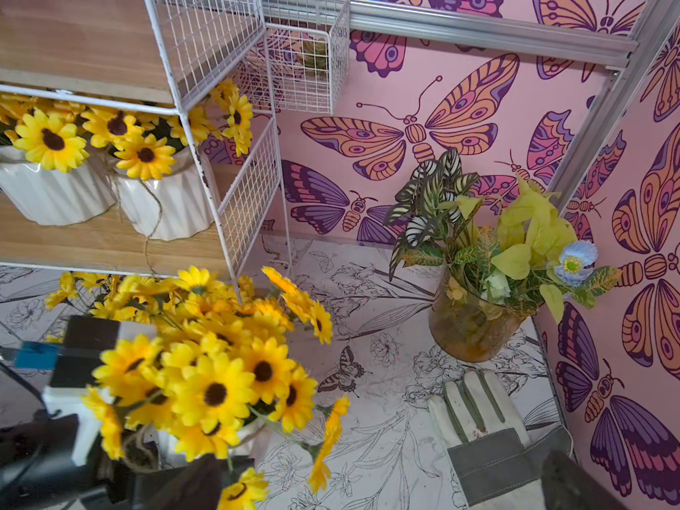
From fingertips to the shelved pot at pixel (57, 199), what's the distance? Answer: 42.0 cm
